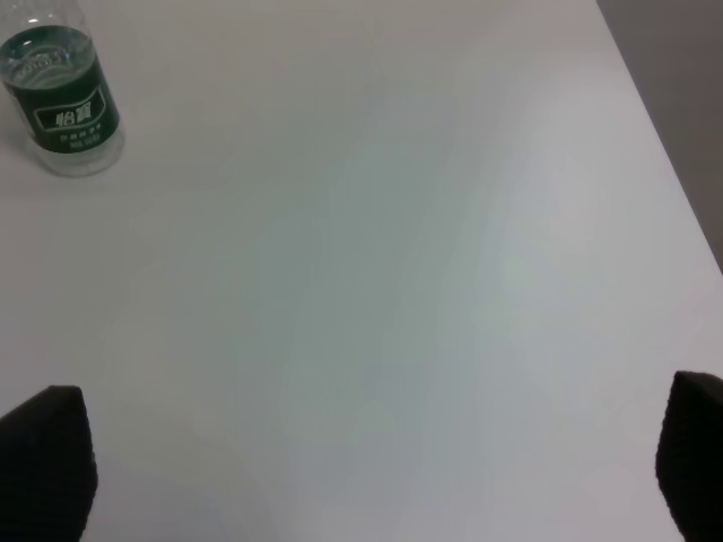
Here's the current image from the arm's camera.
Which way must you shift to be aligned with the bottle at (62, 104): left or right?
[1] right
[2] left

2

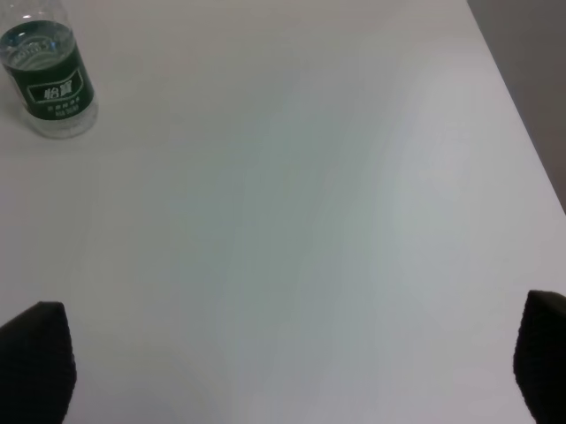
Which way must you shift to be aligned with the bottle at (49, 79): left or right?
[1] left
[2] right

1

